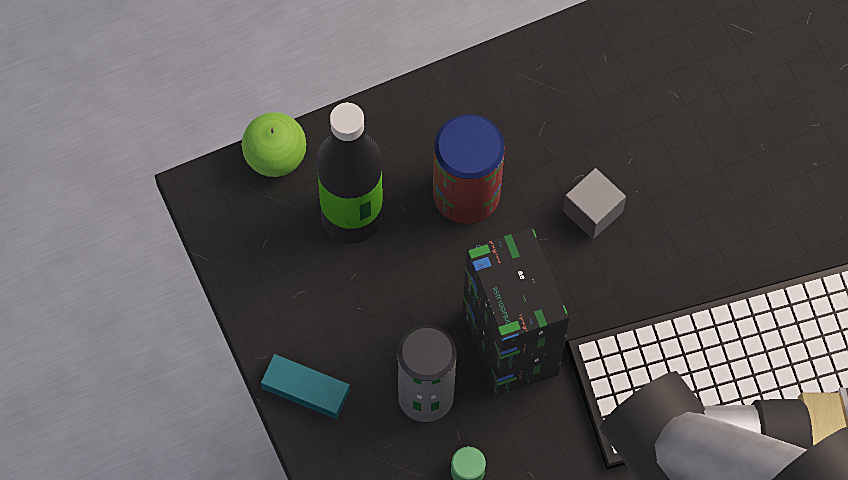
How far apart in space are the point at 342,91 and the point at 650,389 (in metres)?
1.17

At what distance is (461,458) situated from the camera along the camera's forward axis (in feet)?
7.47

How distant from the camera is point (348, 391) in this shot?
2.32m

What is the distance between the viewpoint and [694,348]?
2.33 meters

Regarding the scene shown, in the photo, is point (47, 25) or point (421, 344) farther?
point (47, 25)

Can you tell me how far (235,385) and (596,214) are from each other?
75.3 cm

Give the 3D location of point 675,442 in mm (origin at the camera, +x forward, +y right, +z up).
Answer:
(1980, 203, -164)

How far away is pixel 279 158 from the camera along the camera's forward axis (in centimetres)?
236.4

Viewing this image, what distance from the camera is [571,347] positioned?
2332 mm

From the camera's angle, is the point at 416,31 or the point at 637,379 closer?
the point at 637,379

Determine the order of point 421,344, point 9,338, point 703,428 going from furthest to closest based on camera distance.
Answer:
point 9,338 > point 421,344 > point 703,428

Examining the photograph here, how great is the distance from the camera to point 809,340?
2337 millimetres

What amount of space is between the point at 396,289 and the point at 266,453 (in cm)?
62.2

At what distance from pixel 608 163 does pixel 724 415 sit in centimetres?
45.6

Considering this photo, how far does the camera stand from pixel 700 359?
7.631 ft

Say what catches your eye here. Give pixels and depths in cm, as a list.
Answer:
- cylinder [468,464]: 227.4 cm
- cube [594,203]: 235.7 cm

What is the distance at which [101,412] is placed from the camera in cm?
294.8

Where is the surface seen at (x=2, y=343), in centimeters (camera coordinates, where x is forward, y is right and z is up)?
(297.9, -51.2, -12.6)
